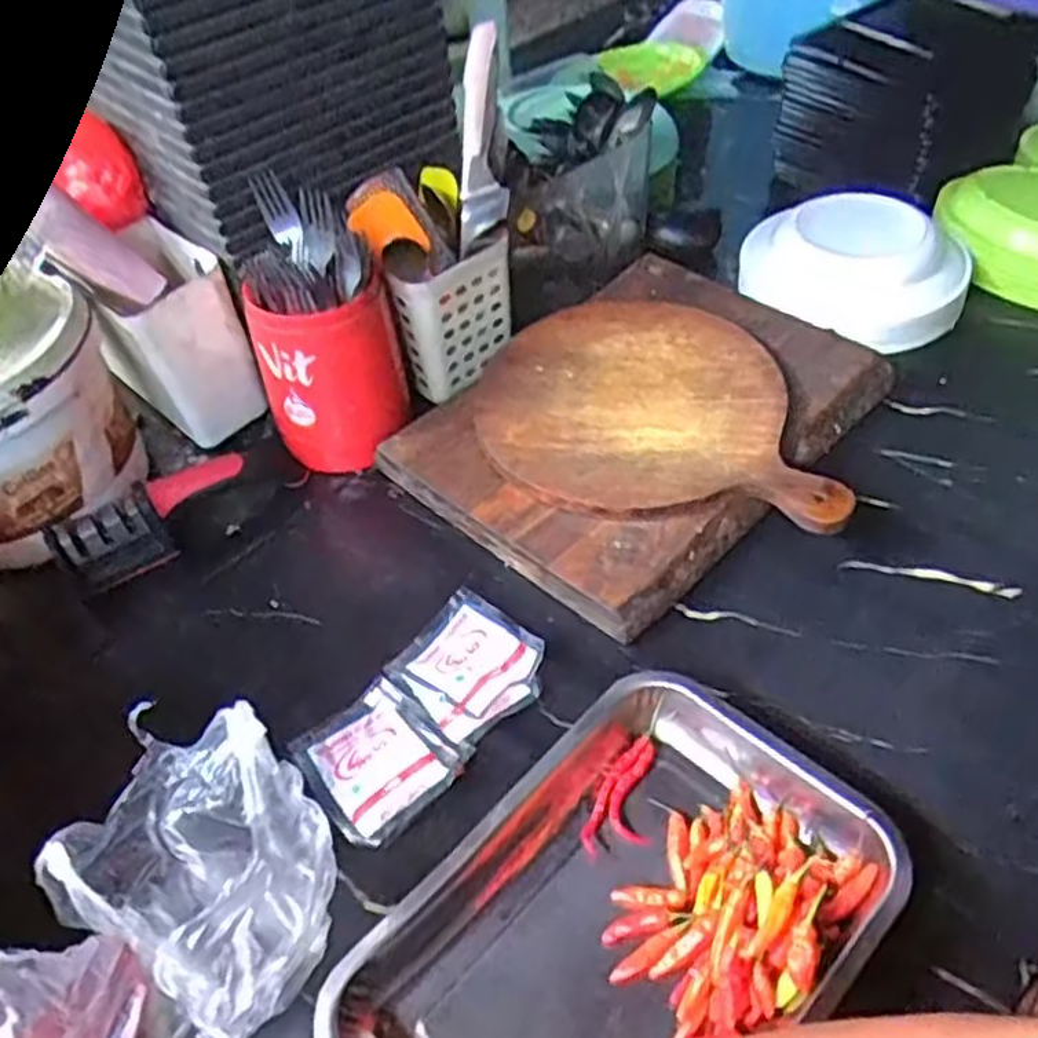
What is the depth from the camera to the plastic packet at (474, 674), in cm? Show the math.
Edges: (439, 734), (542, 639)
Physical size across the view ≈ 10.0 cm
Size in pixels = √((542 - 439)² + (734 - 639)²) = 140 px
Focal length ≈ 900 px
Depth = focal length · physical size / size in pixels = 900 · 10.0 / 140 = 64.3 cm
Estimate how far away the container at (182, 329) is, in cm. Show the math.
Edges: (129, 225), (212, 449)
Physical size across the view ≈ 21.8 cm
Size in pixels = √((212 - 129)² + (449 - 225)²) = 239 px
Depth = focal length · physical size / size in pixels = 900 · 21.8 / 239 = 82.1 cm
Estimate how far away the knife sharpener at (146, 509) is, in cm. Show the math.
Edges: (65, 566), (289, 455)
Physical size across the view ≈ 21.2 cm
Size in pixels = √((289 - 65)² + (566 - 455)²) = 250 px
Depth = focal length · physical size / size in pixels = 900 · 21.2 / 250 = 76.3 cm
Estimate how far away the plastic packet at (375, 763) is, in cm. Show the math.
Edges: (321, 805), (428, 727)
Physical size across the view ≈ 8.9 cm
Size in pixels = √((428 - 321)² + (805 - 727)²) = 132 px
Depth = focal length · physical size / size in pixels = 900 · 8.9 / 132 = 60.7 cm
